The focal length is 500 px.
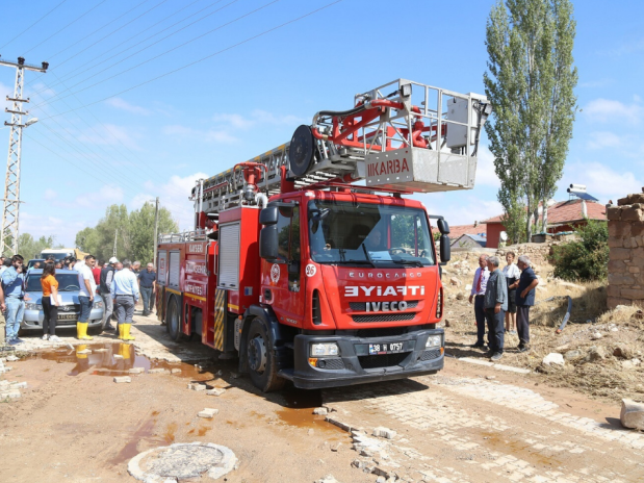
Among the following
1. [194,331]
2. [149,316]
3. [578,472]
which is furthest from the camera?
[149,316]

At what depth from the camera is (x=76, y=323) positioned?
438 inches

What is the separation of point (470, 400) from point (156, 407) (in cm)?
381

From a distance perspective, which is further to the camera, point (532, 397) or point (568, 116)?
point (568, 116)

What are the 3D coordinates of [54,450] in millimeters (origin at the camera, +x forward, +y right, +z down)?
(4498, -2391, 1867)

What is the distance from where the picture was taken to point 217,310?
25.9 ft

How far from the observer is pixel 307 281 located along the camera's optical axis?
5713mm

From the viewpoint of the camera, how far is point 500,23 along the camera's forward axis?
2729 cm

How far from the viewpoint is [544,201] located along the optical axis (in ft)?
87.5

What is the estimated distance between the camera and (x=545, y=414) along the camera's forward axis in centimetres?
558

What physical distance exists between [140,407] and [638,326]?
813cm

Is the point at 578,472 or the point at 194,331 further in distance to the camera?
the point at 194,331

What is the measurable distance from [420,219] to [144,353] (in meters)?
5.97

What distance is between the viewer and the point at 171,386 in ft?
22.6

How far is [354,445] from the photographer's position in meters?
4.61

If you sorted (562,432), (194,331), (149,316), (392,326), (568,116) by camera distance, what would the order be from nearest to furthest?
(562,432) < (392,326) < (194,331) < (149,316) < (568,116)

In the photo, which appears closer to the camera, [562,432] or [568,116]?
[562,432]

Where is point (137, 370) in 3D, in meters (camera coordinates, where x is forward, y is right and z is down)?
(7.82, -2.88, 2.01)

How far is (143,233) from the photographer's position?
2458 inches

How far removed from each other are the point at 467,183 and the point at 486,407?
267 centimetres

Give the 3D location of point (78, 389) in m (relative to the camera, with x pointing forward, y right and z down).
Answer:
(6.68, -3.24, 1.97)

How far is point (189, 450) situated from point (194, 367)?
385cm

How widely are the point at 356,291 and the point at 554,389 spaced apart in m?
3.24
